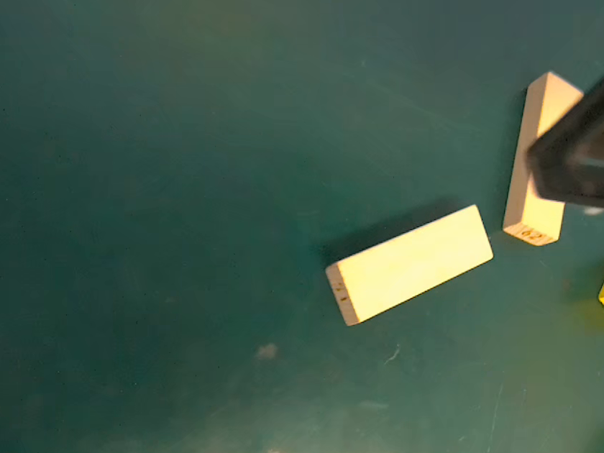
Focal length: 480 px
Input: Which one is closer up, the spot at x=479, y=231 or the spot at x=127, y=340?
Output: The spot at x=127, y=340
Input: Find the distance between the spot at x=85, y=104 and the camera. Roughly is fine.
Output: Around 196mm
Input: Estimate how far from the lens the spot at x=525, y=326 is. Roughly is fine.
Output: Around 233mm
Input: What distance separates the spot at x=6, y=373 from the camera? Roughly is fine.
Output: Around 166mm
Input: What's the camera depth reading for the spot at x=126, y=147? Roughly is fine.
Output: Around 196mm
